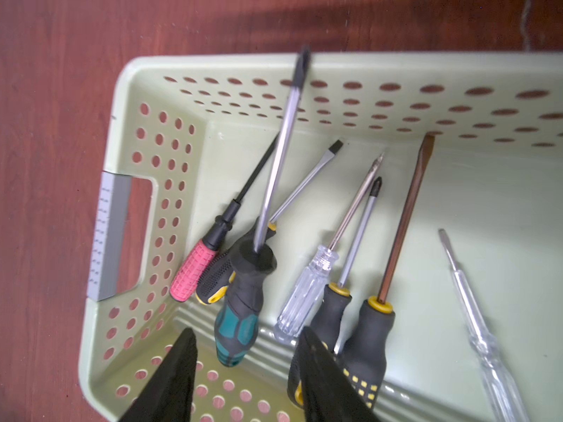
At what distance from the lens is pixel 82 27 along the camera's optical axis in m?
0.243

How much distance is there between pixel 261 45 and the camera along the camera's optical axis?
188mm

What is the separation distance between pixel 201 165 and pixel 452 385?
22.8cm

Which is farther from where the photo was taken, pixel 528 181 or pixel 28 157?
pixel 28 157

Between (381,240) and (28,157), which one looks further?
(28,157)

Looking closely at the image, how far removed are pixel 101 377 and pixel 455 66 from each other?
247 mm

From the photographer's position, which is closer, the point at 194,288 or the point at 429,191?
the point at 429,191

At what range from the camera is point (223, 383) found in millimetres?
181

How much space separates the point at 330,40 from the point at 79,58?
28.3 centimetres

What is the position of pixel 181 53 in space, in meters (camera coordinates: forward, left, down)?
(0.208, 0.094, -0.137)

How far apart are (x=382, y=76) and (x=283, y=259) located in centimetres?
12.9

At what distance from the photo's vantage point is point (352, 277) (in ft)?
0.577

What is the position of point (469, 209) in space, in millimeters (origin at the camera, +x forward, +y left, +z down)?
(157, -111, -1)

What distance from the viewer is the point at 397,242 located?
0.157 meters

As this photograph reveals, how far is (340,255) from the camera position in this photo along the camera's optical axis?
0.583 feet

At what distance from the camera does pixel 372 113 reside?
5.20 inches

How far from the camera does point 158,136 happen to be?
6.19 inches
